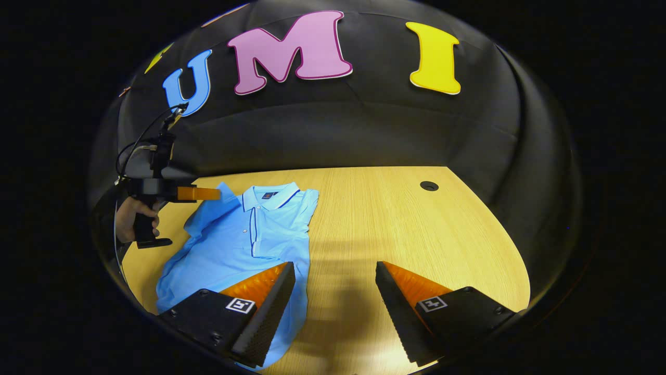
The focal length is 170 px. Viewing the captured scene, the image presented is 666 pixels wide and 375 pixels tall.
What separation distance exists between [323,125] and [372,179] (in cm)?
22.8

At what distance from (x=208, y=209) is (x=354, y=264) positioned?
348mm

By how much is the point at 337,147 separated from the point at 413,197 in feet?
0.928

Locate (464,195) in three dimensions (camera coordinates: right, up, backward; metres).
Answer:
(0.351, -0.012, -0.349)

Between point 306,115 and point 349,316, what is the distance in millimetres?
515

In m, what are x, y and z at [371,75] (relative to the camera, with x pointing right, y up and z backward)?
(0.096, 0.336, -0.319)

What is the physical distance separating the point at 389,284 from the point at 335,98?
0.455 m

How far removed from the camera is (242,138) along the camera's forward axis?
1.595ft

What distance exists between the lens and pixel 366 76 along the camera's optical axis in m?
0.322

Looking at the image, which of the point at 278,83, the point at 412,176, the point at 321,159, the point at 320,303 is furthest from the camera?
the point at 321,159

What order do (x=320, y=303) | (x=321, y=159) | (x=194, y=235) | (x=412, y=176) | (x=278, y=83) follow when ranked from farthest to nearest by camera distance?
(x=321, y=159) → (x=412, y=176) → (x=278, y=83) → (x=194, y=235) → (x=320, y=303)

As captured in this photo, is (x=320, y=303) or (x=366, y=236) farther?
(x=366, y=236)

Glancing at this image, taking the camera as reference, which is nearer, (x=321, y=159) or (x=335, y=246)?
(x=335, y=246)

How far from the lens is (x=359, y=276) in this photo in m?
0.216

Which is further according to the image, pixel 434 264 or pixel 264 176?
pixel 264 176

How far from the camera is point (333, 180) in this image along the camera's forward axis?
488 mm

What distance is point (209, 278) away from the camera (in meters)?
0.195

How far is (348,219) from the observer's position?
13.03 inches

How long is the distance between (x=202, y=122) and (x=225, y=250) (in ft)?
1.722

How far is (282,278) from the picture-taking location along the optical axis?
108 mm

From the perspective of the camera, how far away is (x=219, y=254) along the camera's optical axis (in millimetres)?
257

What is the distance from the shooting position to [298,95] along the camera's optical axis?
373 millimetres

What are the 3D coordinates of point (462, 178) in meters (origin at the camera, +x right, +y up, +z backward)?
(0.455, 0.051, -0.462)
